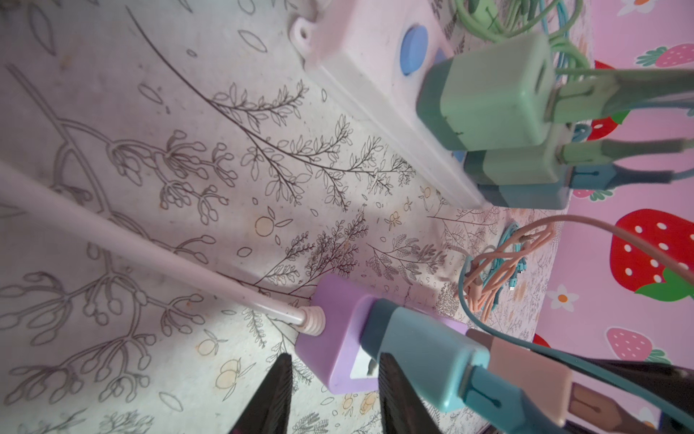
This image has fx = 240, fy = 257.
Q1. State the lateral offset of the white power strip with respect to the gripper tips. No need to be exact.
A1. 4 mm right

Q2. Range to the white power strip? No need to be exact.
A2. around 90 mm

